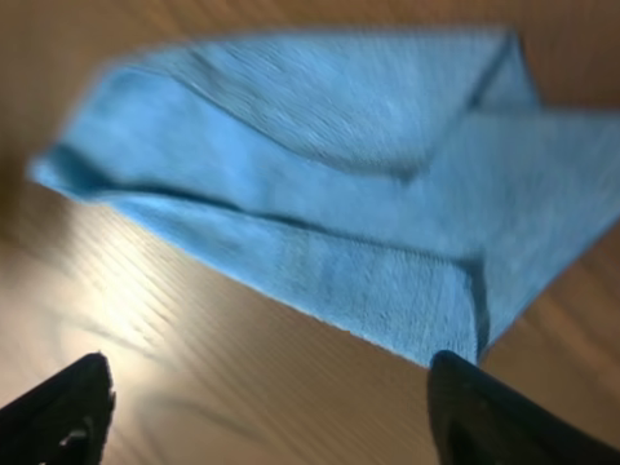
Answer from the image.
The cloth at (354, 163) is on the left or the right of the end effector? Right
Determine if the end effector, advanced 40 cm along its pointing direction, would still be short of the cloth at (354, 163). No
